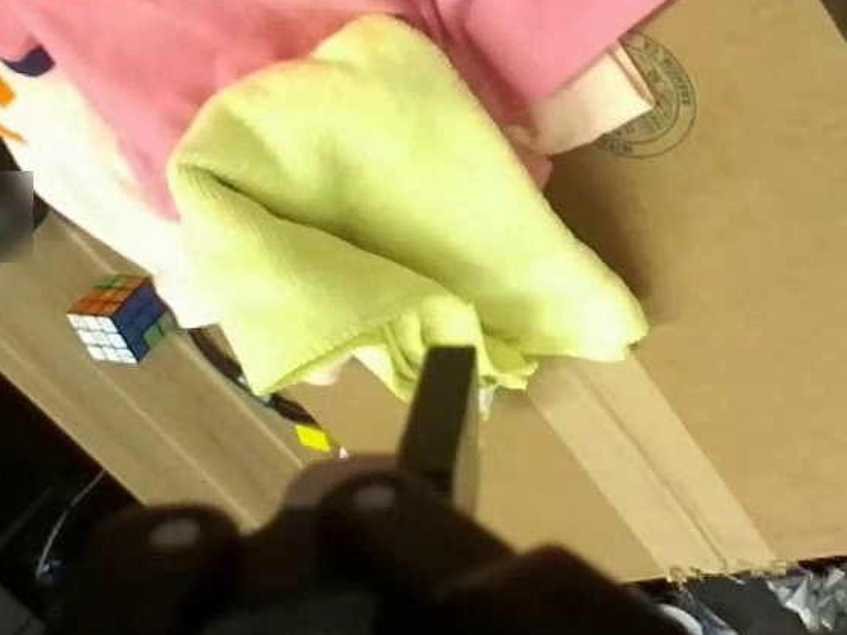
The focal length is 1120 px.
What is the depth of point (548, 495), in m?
0.540
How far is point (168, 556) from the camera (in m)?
0.102
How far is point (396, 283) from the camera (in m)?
0.353
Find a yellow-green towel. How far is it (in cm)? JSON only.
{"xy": [379, 243], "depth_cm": 36.7}
